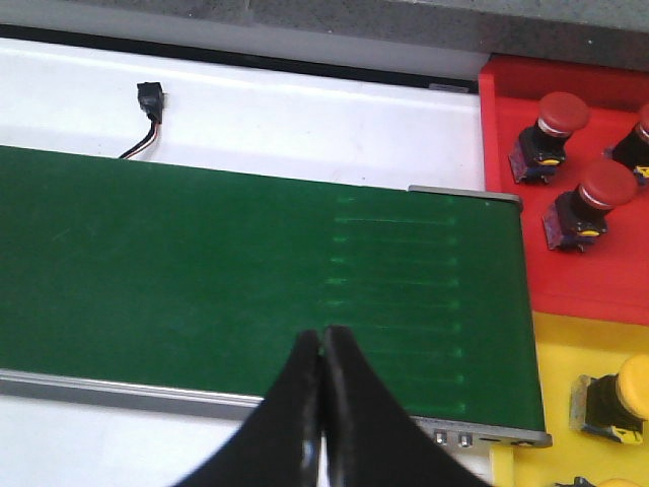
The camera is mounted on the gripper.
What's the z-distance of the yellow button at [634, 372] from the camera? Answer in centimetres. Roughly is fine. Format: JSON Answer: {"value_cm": 28}
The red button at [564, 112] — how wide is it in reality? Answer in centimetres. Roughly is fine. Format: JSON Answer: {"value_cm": 3}
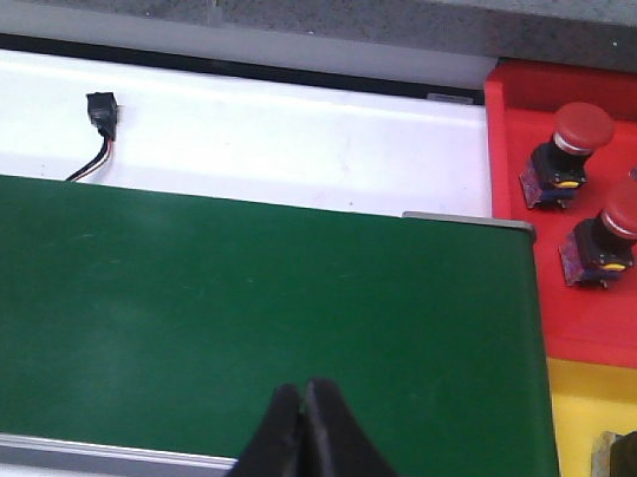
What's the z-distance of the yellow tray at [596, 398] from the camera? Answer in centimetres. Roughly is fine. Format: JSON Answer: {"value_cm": 36}
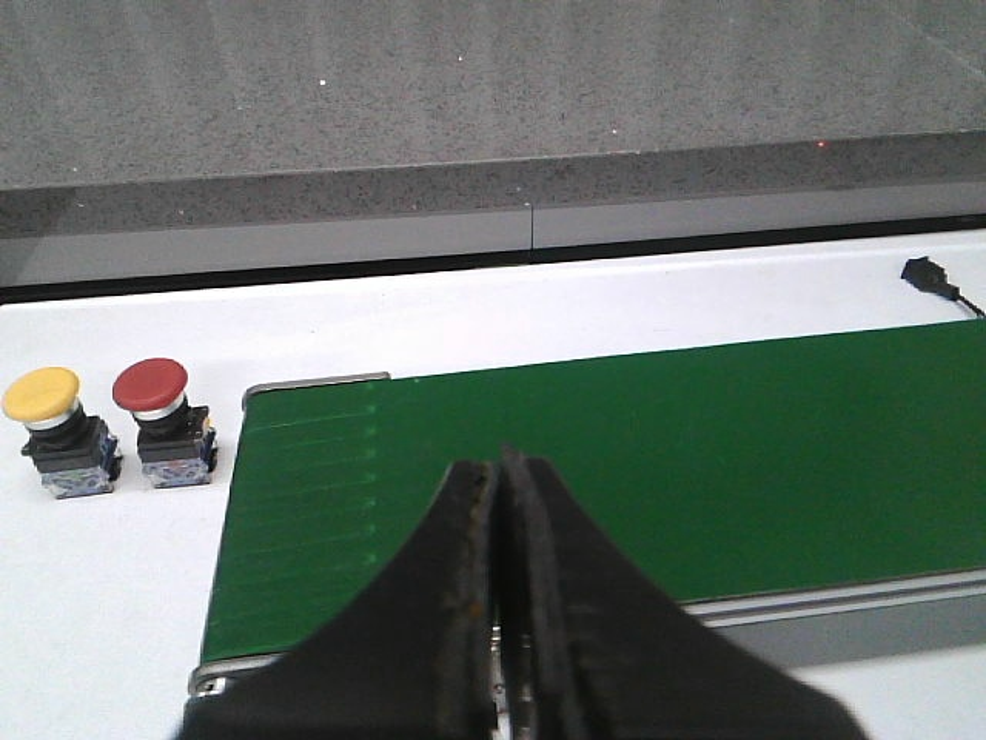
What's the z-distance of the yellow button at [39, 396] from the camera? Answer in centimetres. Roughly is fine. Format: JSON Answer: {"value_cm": 41}
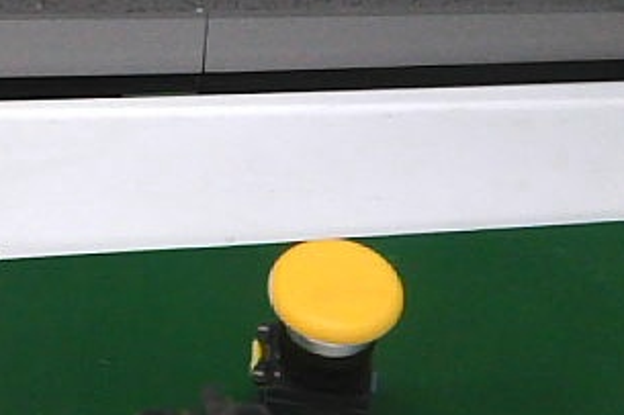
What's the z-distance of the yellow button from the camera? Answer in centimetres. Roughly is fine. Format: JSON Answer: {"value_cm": 28}
